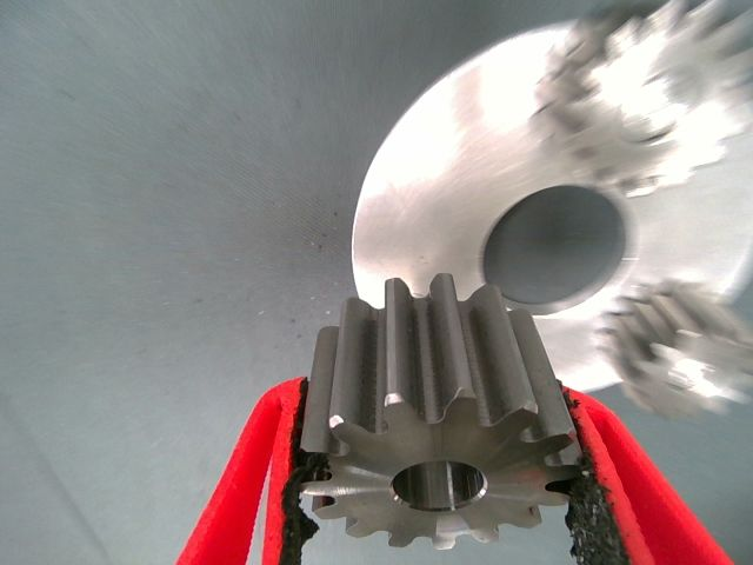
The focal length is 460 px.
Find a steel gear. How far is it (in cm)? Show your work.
Location: (438, 414)
Edges: (303, 424), (564, 400)
Apparent size = sqrt((564 - 303)**2 + (424 - 400)**2) = 262 px
Actual size ~ 4.3 cm
Distance = focal length * actual size / apparent size = 460 * 4.3 / 262 = 7.5 cm
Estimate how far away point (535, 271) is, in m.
0.165
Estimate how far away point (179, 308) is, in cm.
17.5
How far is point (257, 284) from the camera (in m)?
0.169
